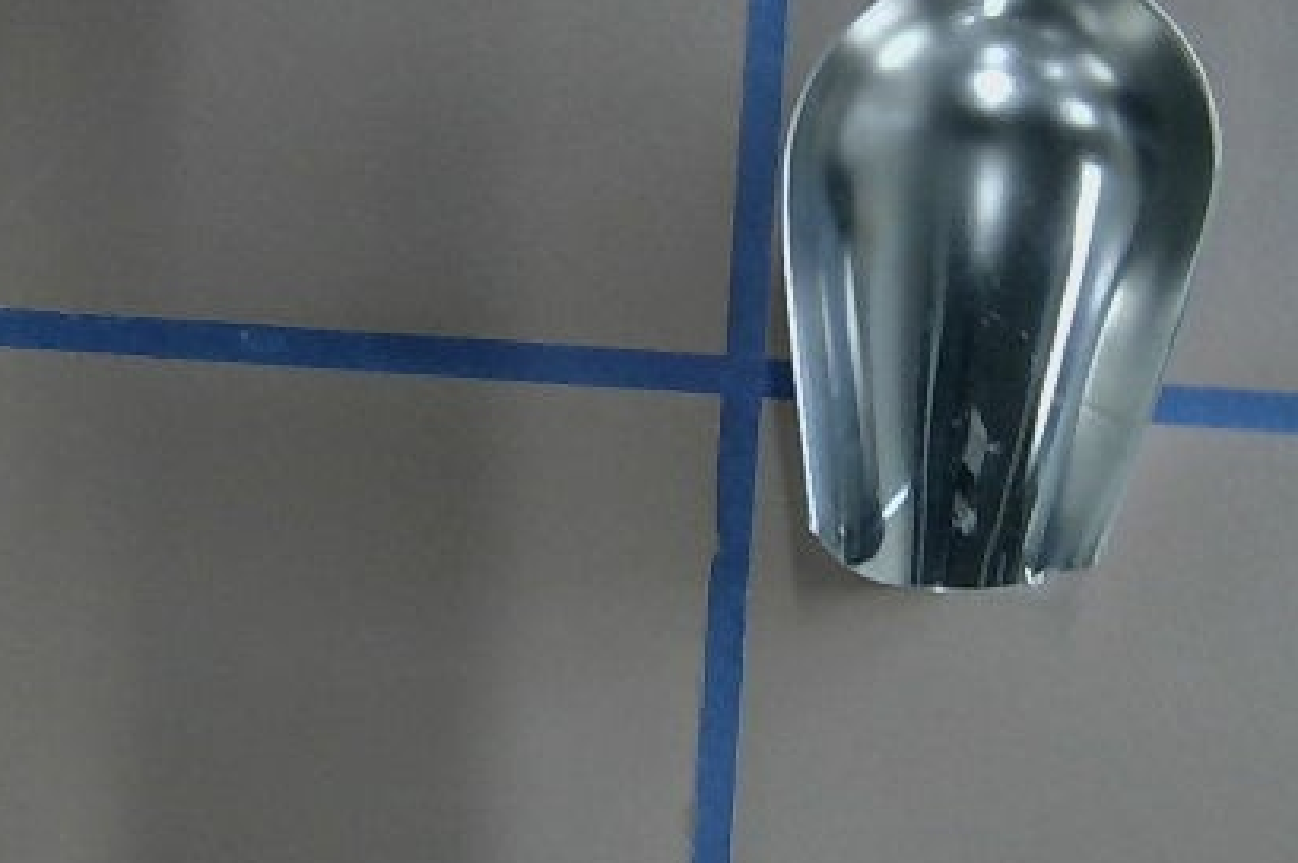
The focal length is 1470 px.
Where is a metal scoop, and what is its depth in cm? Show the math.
Location: (1001, 274)
Opposite edges: (788, 128), (1217, 128)
Apparent span = 1217 - 788 = 429 px
True span ≈ 9.5 cm
Distance = focal length * true span / apparent span = 1470 * 9.5 / 429 = 32.6 cm
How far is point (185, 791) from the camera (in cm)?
36.7
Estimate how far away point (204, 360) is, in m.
0.371
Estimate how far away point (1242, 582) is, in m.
0.366
